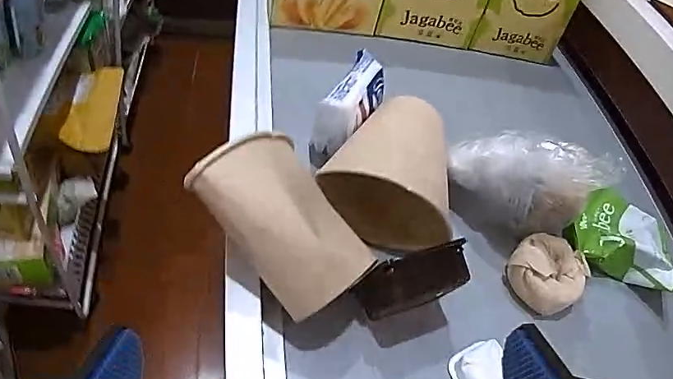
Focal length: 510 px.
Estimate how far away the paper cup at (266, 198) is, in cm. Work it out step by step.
Physical span ~ 8.8 cm
Edge pixels: (223, 145), (342, 292)
Span in pixels = sqrt((342 - 223)**2 + (292 - 145)**2) = 189 px
Depth = focal length * physical span / span in pixels = 510 * 8.8 / 189 = 23.7 cm
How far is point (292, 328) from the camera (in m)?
0.267
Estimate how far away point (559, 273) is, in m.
0.297
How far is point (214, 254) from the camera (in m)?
1.115
